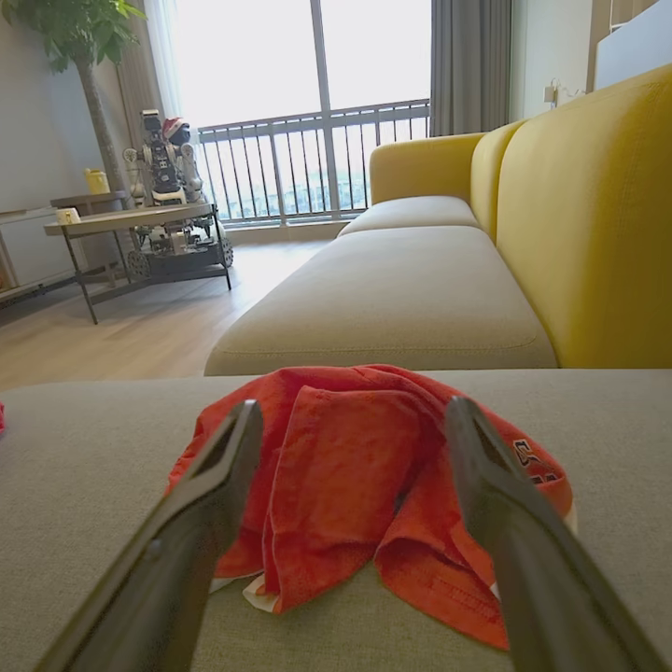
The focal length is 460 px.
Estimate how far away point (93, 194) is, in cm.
289.3
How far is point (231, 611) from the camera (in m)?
0.25
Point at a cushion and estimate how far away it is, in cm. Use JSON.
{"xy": [405, 300], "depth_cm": 80.9}
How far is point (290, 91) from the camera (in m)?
3.77
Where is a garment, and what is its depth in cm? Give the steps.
Position in the image: (351, 505)
Edge pixels: (335, 585), (368, 366)
Size in pixels = √((368 - 335)² + (585 - 366)²) = 221 px
Actual size ≈ 12.5 cm
Distance = focal length × actual size / size in pixels = 460 × 12.5 / 221 = 26.0 cm
